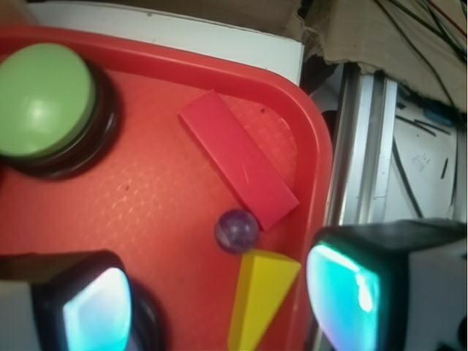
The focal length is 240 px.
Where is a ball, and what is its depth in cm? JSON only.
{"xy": [236, 231], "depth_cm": 13.5}
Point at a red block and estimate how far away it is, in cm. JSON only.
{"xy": [238, 170], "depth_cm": 15.0}
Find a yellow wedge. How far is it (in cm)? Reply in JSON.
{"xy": [259, 295], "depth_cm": 12.5}
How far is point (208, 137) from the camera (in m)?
0.153
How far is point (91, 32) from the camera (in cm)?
15.9
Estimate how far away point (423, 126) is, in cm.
17.6
